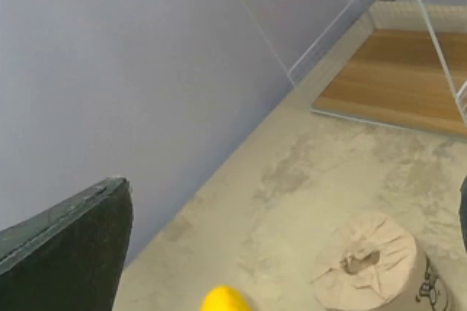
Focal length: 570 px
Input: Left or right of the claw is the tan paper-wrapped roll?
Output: right
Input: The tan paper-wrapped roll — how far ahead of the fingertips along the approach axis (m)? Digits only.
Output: 0.124
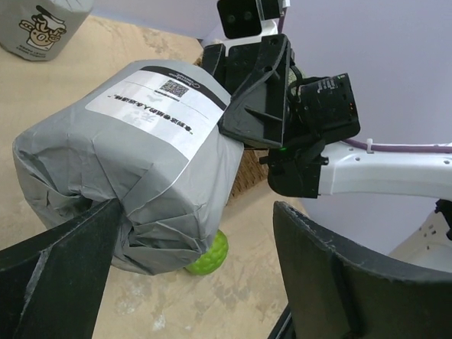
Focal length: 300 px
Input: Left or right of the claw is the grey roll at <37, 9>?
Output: left
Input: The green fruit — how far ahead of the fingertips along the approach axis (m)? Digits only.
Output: 0.094
